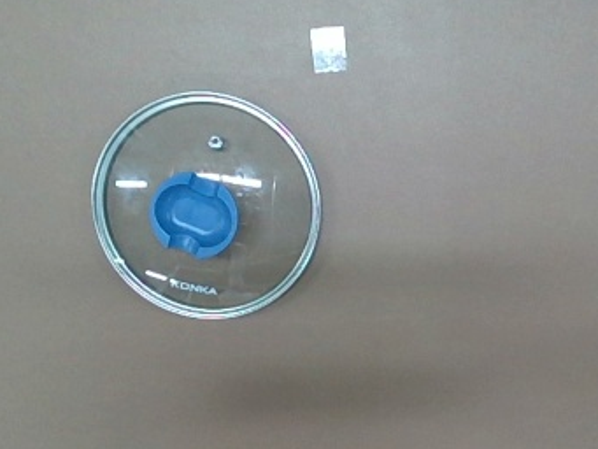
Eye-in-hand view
Taking min over x of the image's centre point and the lid, which would be picked, the centre or the object? Answer: the object
After rotating the image a quarter turn to the right, would the small white tag @ x=334, y=49 sit above or below the lid? Answer: below
